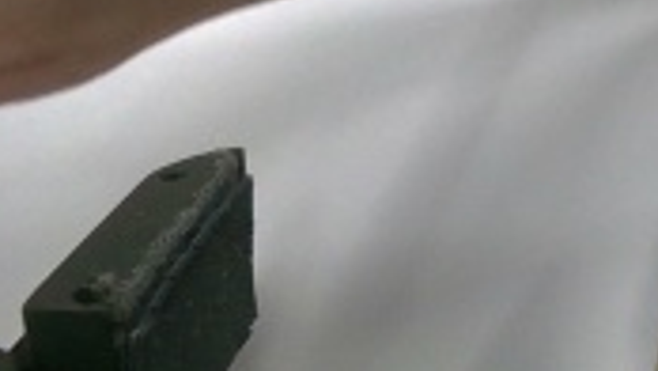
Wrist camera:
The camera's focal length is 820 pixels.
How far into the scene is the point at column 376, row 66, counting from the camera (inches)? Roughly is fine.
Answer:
Approximately 7 inches.
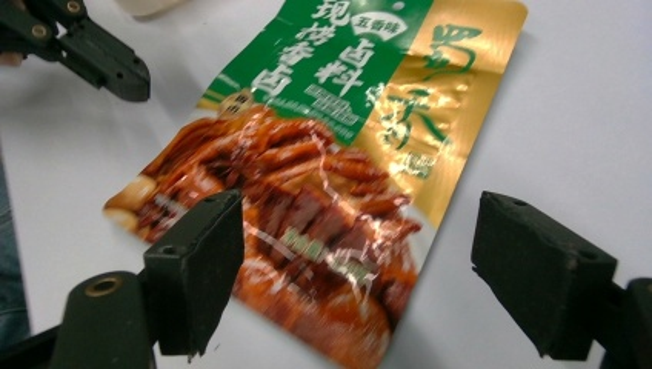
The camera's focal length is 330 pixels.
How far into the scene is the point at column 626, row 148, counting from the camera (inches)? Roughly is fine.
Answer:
Approximately 6 inches.
